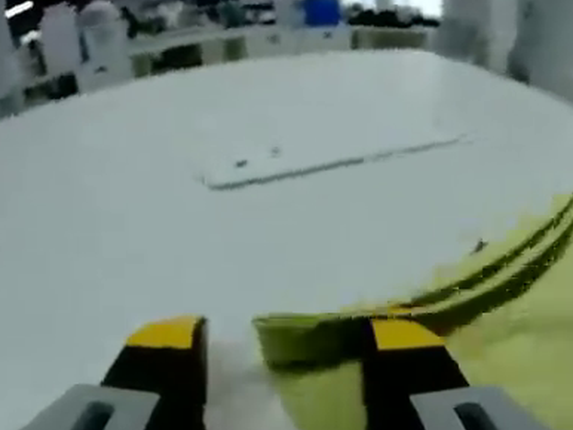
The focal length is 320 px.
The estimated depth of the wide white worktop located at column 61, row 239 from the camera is 18.5 cm.
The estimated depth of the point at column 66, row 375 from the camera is 10.5 cm.
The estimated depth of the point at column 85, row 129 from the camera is 38.9 cm.
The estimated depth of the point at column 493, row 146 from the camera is 27.8 cm.
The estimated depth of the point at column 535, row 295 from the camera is 12.4 cm.
